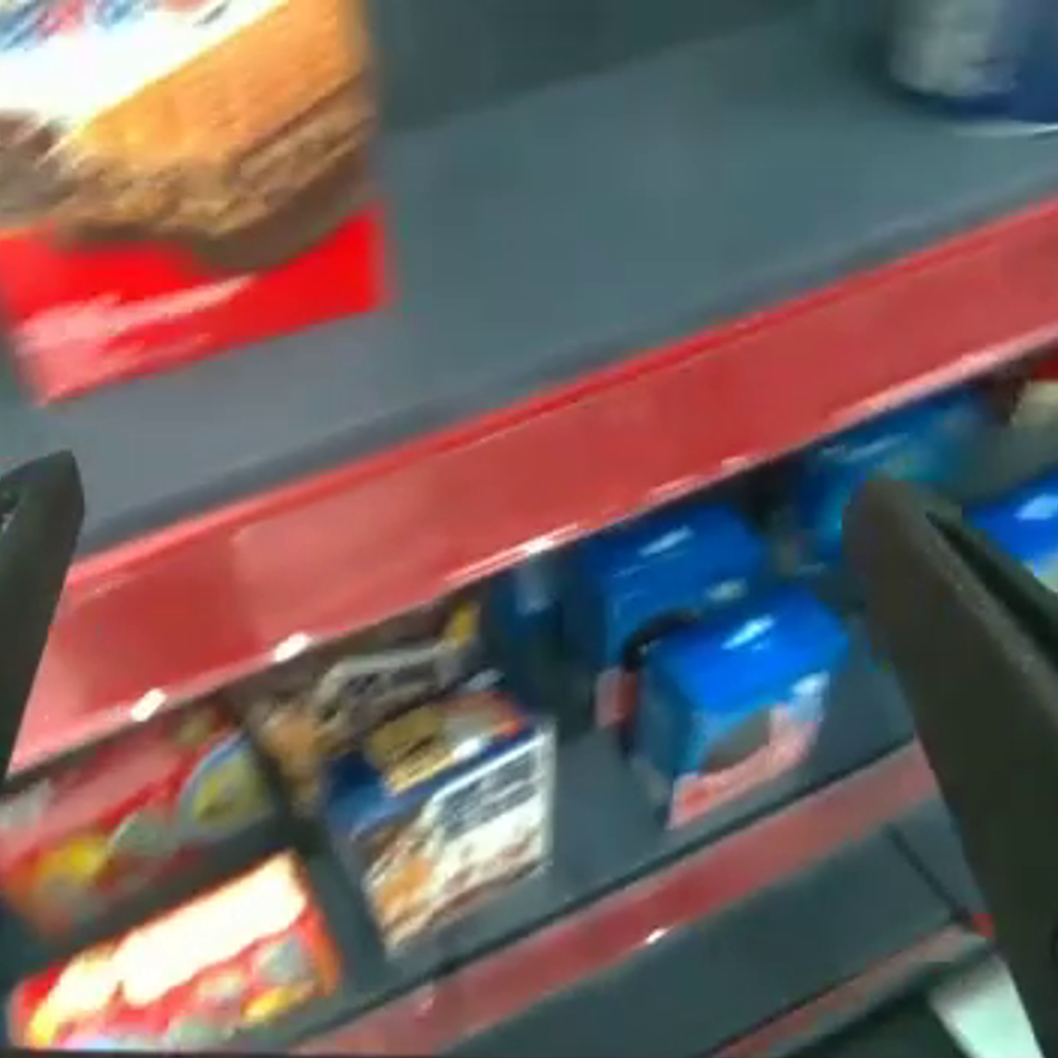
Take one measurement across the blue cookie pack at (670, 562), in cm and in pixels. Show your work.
Actual span ~ 12.6 cm
Endpoints: (574, 659), (725, 508)
Apparent span = sqrt((725 - 574)**2 + (659 - 508)**2) = 214 px
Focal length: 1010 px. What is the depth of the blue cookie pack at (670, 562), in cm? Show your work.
Distance = focal length * actual span / apparent span = 1010 * 12.6 / 214 = 59.5 cm
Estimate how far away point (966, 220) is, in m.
0.285
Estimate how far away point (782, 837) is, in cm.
60.5
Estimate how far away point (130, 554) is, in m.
0.229
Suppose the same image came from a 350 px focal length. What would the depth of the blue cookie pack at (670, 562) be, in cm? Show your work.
Distance = focal length * actual span / apparent span = 350 * 12.6 / 214 = 20.6 cm
